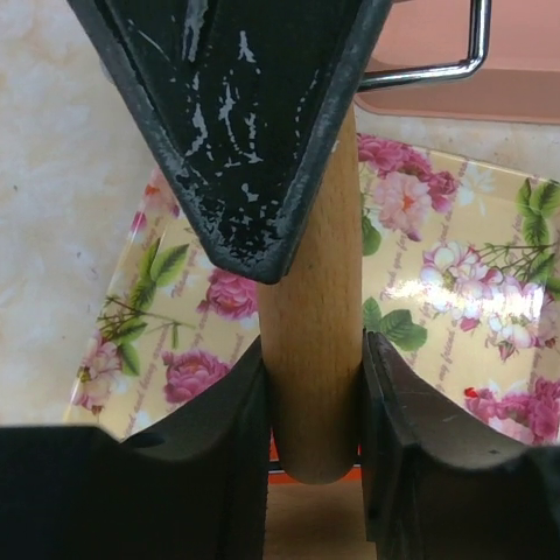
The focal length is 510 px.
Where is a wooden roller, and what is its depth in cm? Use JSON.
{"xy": [309, 303], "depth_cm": 10.1}
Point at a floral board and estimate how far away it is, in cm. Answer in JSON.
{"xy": [474, 226], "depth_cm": 25.6}
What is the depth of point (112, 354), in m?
0.24
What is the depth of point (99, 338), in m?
0.24
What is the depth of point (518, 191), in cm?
25.5
